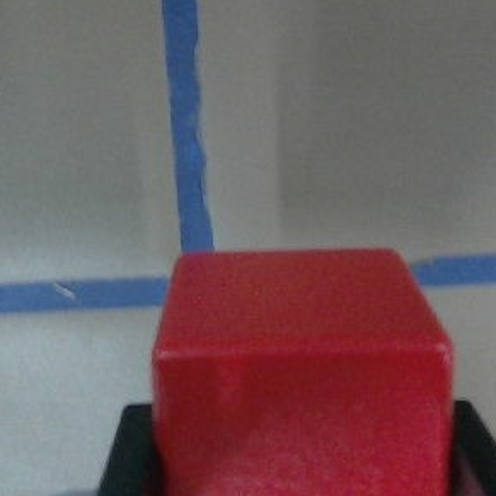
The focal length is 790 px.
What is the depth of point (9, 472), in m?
0.258
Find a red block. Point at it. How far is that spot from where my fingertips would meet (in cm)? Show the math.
Where the fingertips would meet: pixel (295, 447), depth ≈ 16.0 cm
Red block: pixel (304, 363), depth ≈ 13.2 cm
Ahead = object depth − fingertip depth = 13.2 − 16.0 = -2.8 cm
Right of the fingertips ≈ -0.1 cm
Down from the fingertips ≈ -2.4 cm
Distance = √(ahead² + right² + down²) = √((-2.8)² + (-0.1)² + (-2.4)²) = 3.7 cm
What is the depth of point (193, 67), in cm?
22.6
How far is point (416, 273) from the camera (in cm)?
23.8
